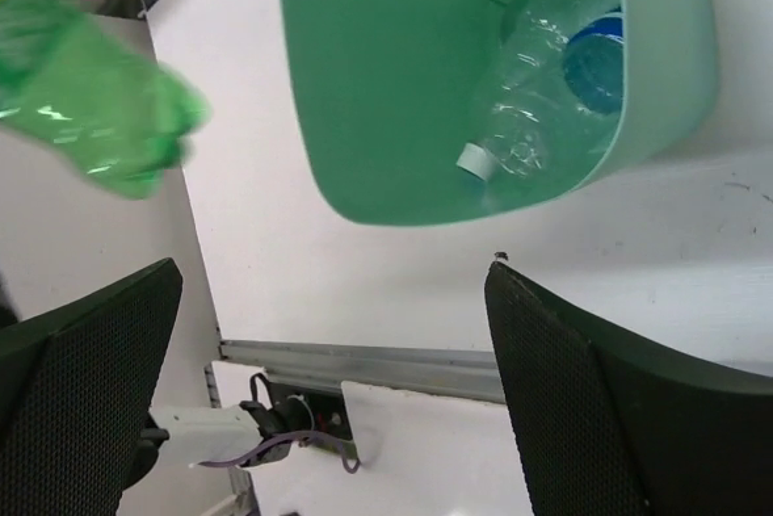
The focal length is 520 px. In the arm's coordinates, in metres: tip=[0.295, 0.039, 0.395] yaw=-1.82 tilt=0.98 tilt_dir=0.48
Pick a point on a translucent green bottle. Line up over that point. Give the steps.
Translucent green bottle: at (25, 62)
Where the gripper would land: (680, 156)
Offset right in the picture: about -0.122 m
Offset up in the picture: about 0.060 m
Picture right, in the arm's axes = (cos(yaw), sin(yaw)) = (cos(-1.82), sin(-1.82)) = (-0.247, -0.969)
Picture up, in the arm's axes = (-sin(yaw), cos(yaw)) = (0.969, -0.247)
Move = offset right * picture right + offset up * picture up = -0.122 * (-0.247, -0.969) + 0.060 * (0.969, -0.247) = (0.088, 0.103) m
Target = tip + move = (0.295, 0.039) + (0.088, 0.103) = (0.383, 0.142) m
Distance to move = sqrt(0.088^2 + 0.103^2) = 0.135 m
Lined up before the move (within 0.02 m)? 0.135 >= 0.02, so no
